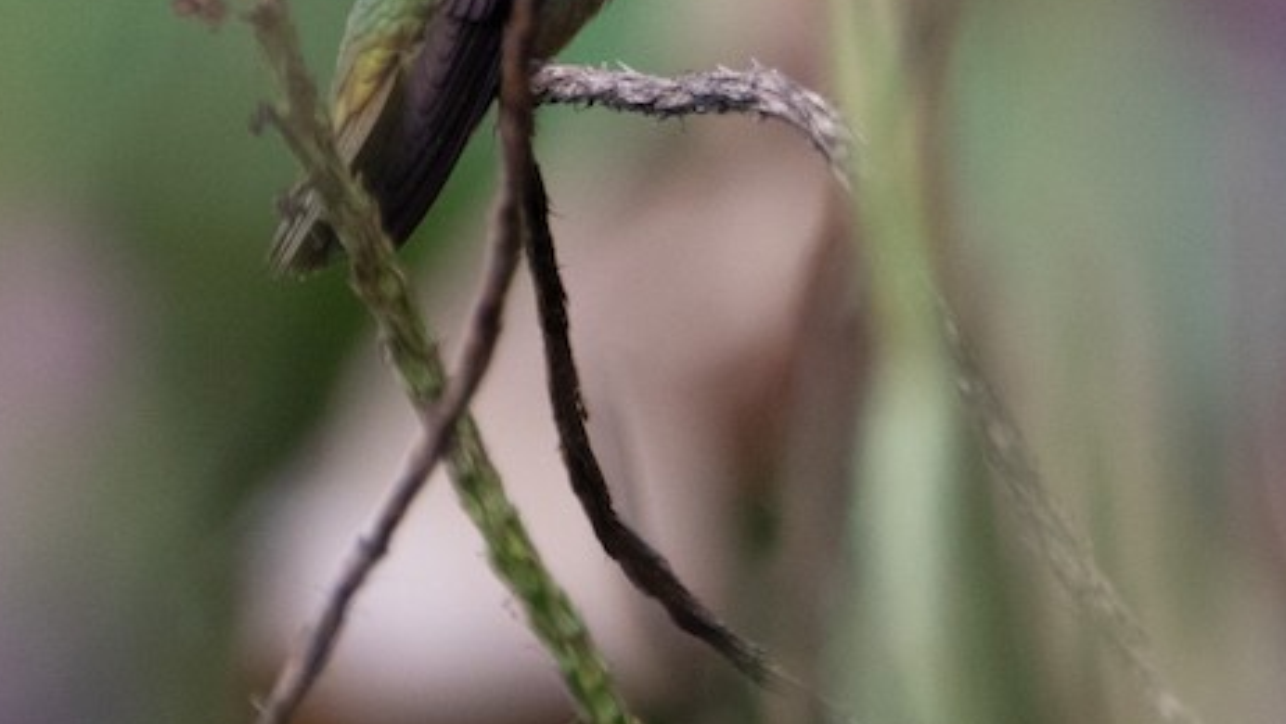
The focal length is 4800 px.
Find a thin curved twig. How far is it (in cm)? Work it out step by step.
Position in the image: (585, 455)
Edge pixels: (519, 140), (752, 680)
Size in the image = √((752 − 519)² + (680 − 140)²) = 588 px
Real size ≈ 6.0 cm
Distance = focal length × real size ÷ size in the image = 4800 × 6.0 ÷ 588 = 49.0 cm
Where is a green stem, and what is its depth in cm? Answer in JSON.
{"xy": [377, 246], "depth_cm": 45.9}
